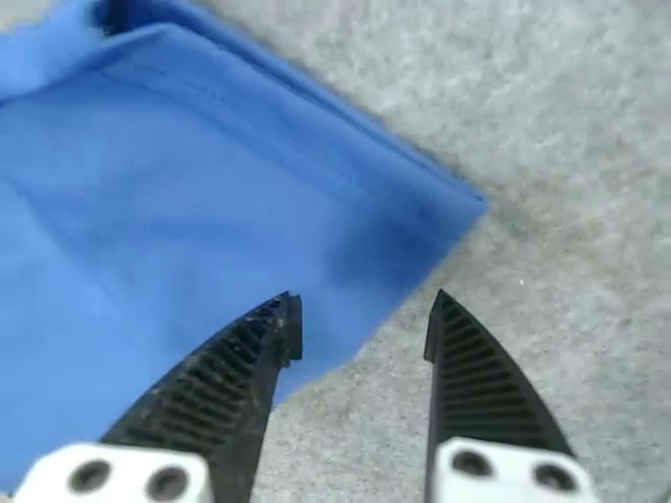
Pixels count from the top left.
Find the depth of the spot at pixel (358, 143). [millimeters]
117 mm

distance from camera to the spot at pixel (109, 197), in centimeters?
13.0 cm

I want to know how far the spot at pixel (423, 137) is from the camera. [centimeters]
11.6 cm

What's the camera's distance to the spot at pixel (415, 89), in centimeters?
11.0 cm

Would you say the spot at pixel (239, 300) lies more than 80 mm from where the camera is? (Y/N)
Y

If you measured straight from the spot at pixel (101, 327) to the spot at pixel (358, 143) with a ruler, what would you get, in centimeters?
10.5 cm

